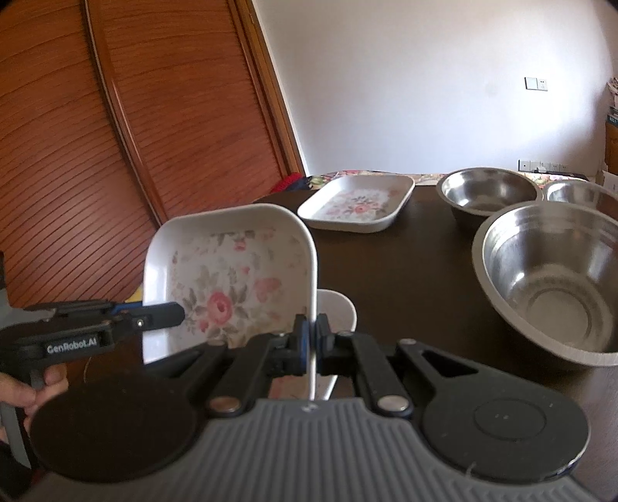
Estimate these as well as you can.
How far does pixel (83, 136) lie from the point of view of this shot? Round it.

57 centimetres

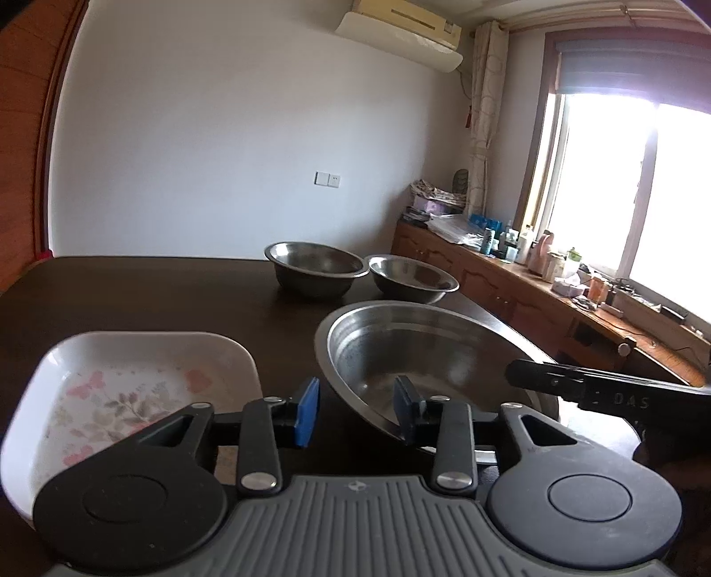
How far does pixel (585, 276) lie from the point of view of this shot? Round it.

130 centimetres

